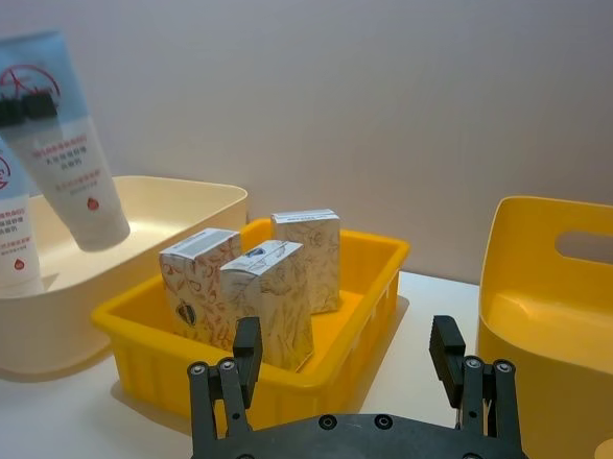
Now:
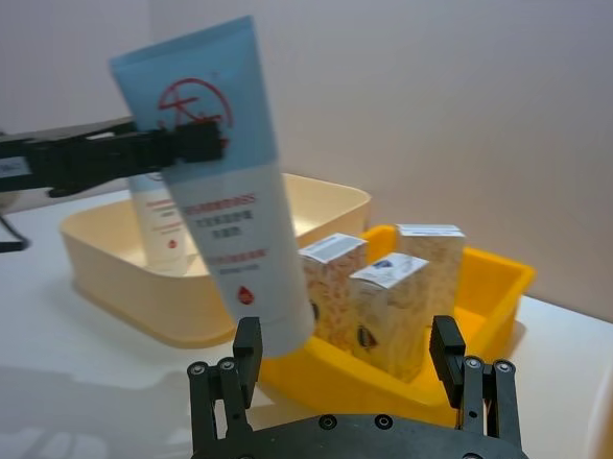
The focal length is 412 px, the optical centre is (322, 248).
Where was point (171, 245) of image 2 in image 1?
[18, 266]
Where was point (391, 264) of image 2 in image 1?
[263, 251]
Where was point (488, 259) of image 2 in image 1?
[365, 239]
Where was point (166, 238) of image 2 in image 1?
[9, 258]
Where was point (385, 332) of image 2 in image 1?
[264, 322]
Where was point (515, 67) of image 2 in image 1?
[369, 53]
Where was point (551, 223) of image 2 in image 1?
[420, 200]
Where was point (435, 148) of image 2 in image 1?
[306, 137]
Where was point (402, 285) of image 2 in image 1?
[276, 270]
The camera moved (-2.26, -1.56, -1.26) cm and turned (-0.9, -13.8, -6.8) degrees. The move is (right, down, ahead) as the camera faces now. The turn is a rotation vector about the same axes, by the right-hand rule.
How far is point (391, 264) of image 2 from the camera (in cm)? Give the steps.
Match in image 1: (263, 251)
Lens distortion: small
With the camera's turn undone = (263, 251) rotated by (0.9, 13.8, 6.8) degrees = (363, 243)
Disparity in x = 363 - 391 = -28 px
Pixels from centre = 363 - 322 = 41 px
Depth = (focal length * move right - pixels from centre * move ahead) / disparity = (412 * (-2.26) - 41 * (-1.26)) / (-28) = (-931.12 - (-51.66)) / (-28) = -879.46 / (-28) = 31.4 cm
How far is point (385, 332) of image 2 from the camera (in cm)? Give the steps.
Match in image 1: (264, 322)
Lens distortion: small
With the camera's turn undone = (264, 322) rotated by (0.9, 13.8, 6.8) degrees = (356, 313)
Disparity in x = 356 - 385 = -29 px
Pixels from centre = 356 - 322 = 34 px
Depth = (focal length * move right - pixels from centre * move ahead) / disparity = (412 * (-2.26) - 34 * (-1.26)) / (-29) = (-931.12 - (-42.84)) / (-29) = -888.28 / (-29) = 30.6 cm
